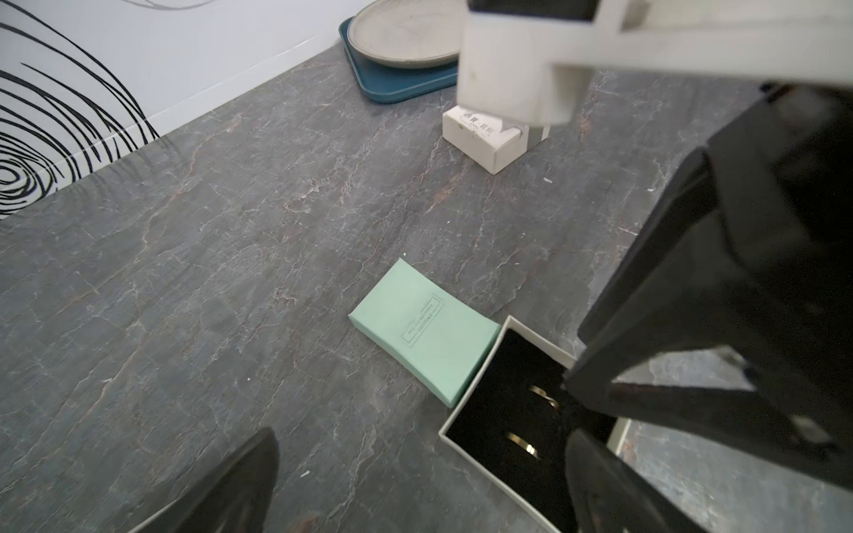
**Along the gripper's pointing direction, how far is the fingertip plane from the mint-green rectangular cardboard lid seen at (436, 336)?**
About 7.8 cm.

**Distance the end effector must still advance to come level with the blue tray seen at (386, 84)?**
35.1 cm along the approach axis.

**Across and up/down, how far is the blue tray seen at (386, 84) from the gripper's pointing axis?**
You'd move 4.4 cm left and 11.1 cm up.

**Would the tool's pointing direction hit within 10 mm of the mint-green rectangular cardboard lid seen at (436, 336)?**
no

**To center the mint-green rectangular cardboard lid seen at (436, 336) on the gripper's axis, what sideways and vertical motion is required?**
Shift 0.8 cm right and 2.5 cm down.

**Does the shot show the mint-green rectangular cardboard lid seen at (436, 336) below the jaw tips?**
No.

